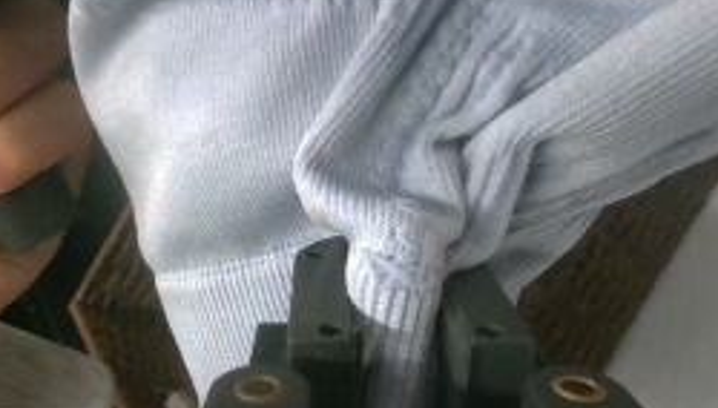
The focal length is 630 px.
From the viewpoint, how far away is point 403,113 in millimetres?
100

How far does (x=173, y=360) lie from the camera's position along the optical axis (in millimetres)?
389

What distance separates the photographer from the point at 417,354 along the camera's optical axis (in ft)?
0.28

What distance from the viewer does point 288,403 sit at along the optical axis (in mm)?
66

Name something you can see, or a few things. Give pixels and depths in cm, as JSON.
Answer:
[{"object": "garment", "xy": [314, 84], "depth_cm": 10.5}]

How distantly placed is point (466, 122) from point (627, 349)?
0.21 meters

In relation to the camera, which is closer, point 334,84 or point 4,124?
point 334,84

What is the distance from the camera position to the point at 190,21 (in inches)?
4.46

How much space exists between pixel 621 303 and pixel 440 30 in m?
0.20

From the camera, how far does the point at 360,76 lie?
0.321 feet

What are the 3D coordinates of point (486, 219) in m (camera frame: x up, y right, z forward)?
(-0.003, 0.019, 0.096)

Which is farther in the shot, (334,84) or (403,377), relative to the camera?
(334,84)

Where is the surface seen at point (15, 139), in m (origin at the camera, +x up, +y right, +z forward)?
(0.014, -0.076, 0.135)

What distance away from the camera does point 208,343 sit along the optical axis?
0.12 meters

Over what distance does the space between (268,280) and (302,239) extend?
11 millimetres

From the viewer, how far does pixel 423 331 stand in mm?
85

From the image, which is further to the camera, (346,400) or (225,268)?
(225,268)

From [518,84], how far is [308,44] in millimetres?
34
